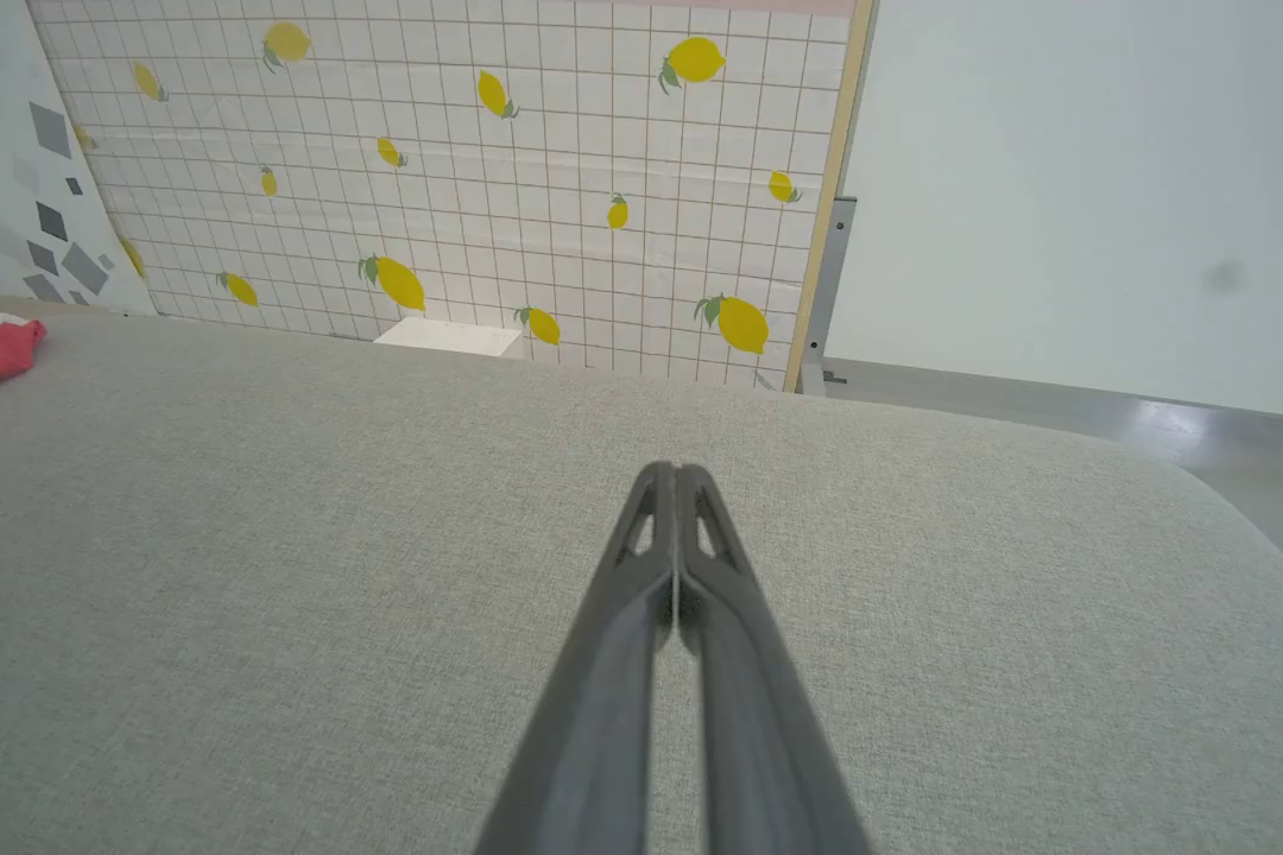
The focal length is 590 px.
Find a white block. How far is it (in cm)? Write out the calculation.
Position in the image: (434, 330)
Edge pixels: (389, 328), (525, 344)
Size in pixels = √((525 − 389)² + (344 − 328)²) = 137 px
Physical size ≈ 23.2 cm
Distance from the camera = focal length × physical size / size in pixels = 590 × 23.2 / 137 = 99.9 cm
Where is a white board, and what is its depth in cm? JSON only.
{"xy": [1131, 176], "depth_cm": 86.1}
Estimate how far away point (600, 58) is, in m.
0.757
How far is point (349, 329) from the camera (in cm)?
105.9
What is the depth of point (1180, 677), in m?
0.255
